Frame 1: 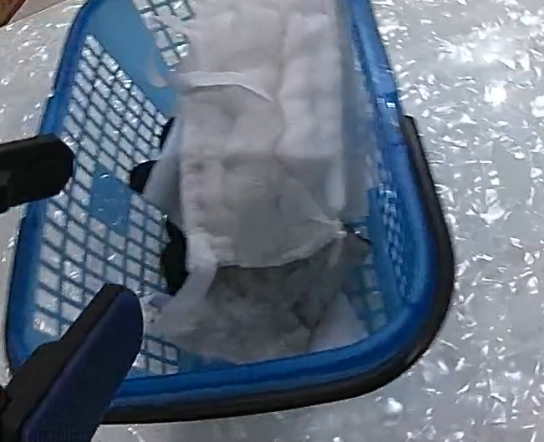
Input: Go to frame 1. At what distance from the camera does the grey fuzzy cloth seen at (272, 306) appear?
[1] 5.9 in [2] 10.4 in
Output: [2] 10.4 in
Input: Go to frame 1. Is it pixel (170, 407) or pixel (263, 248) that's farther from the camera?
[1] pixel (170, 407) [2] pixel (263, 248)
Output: [2] pixel (263, 248)
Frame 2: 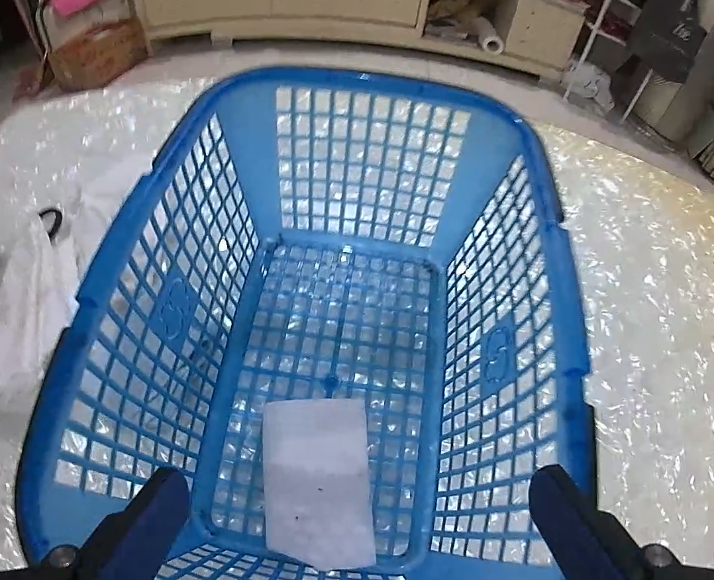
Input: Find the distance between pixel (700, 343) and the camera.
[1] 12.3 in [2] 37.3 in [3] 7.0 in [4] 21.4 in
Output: [1] 12.3 in
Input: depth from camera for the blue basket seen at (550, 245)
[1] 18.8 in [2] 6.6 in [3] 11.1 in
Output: [2] 6.6 in
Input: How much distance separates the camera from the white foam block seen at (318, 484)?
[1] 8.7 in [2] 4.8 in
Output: [1] 8.7 in
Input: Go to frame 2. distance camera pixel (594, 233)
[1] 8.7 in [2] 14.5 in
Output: [2] 14.5 in
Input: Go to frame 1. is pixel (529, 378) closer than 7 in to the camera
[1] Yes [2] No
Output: [2] No
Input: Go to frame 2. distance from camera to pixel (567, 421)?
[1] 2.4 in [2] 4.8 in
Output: [2] 4.8 in
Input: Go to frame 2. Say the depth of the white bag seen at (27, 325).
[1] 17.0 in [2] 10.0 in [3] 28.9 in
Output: [2] 10.0 in
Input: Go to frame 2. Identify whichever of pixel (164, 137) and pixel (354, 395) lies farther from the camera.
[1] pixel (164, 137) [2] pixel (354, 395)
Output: [1] pixel (164, 137)
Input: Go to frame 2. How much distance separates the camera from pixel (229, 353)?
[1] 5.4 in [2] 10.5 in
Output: [2] 10.5 in
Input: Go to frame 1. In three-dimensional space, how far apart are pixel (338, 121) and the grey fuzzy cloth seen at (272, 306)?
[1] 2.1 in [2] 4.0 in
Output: [2] 4.0 in
